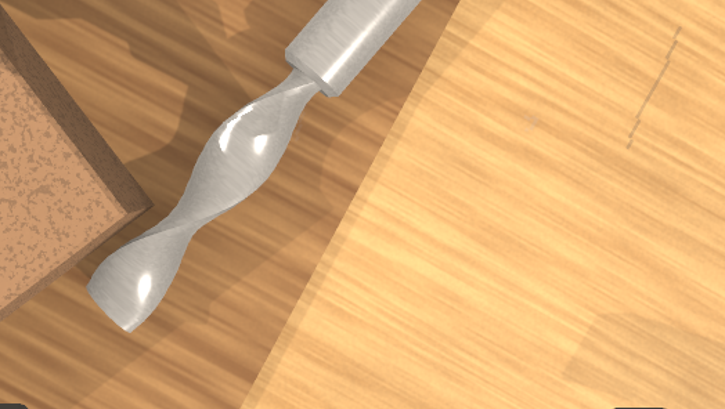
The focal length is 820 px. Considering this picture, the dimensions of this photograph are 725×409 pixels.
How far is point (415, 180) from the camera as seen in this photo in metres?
0.16

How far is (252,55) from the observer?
6.02 inches

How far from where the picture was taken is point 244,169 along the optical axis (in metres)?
0.14

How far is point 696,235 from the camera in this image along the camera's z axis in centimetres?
16.3

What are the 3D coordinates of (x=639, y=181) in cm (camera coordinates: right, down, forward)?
(5.4, -0.5, 16.2)

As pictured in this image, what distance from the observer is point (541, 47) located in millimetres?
159

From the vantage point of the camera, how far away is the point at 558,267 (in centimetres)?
16.2

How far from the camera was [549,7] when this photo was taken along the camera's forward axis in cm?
15.9

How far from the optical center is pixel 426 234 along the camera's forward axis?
160 mm

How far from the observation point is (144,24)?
0.496 feet

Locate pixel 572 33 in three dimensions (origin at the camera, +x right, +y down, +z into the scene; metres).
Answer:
(0.041, -0.033, 0.159)
